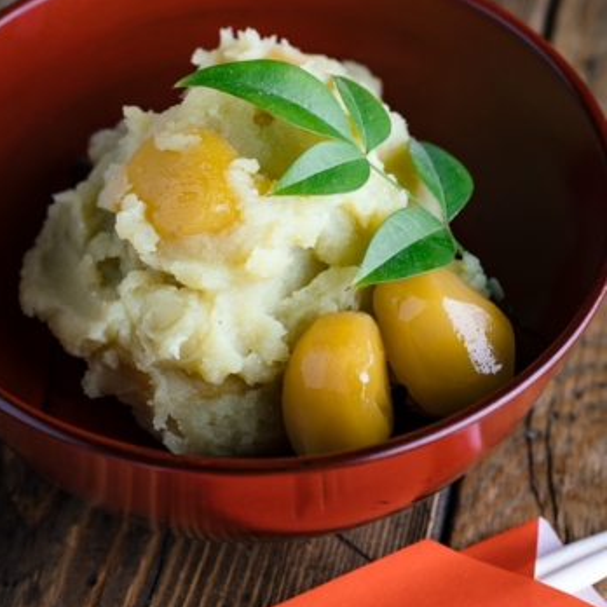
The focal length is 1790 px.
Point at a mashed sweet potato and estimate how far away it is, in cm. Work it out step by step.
Position in the image: (199, 267)
Edge pixels: (129, 403), (314, 58)
Apparent size = sqrt((314 - 129)^2 + (403 - 58)^2) = 391 px
Actual size ≈ 6.9 cm
Distance from the camera = focal length * actual size / apparent size = 1790 * 6.9 / 391 = 31.6 cm
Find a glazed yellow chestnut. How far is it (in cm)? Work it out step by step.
Position in the image: (443, 341)
Edge pixels: (393, 281), (489, 393)
Apparent size = sqrt((489 - 393)^2 + (393 - 281)^2) = 148 px
Actual size ≈ 2.6 cm
Distance from the camera = focal length * actual size / apparent size = 1790 * 2.6 / 148 = 31.4 cm
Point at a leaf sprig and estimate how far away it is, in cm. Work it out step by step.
Position in the image: (353, 157)
Edge pixels: (220, 63), (457, 252)
Apparent size = sqrt((457 - 220)^2 + (252 - 63)^2) = 303 px
Actual size ≈ 5.2 cm
Distance from the camera = focal length * actual size / apparent size = 1790 * 5.2 / 303 = 30.7 cm
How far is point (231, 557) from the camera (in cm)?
33.1
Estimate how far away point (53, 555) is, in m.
0.33
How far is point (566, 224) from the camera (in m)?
0.34
